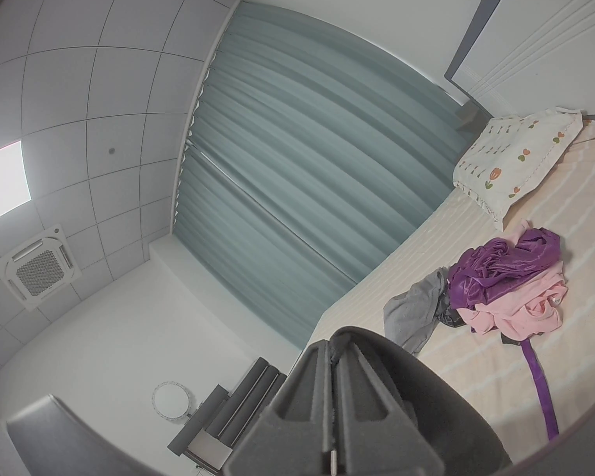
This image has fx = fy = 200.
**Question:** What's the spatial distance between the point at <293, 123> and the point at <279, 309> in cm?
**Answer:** Looks like 217 cm.

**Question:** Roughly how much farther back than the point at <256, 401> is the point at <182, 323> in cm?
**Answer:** by 58 cm

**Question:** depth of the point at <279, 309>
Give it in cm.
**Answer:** 261 cm, roughly.

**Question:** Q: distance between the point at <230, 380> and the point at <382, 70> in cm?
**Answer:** They're about 376 cm apart.

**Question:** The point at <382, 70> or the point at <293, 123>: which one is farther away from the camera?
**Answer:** I think the point at <293, 123>.

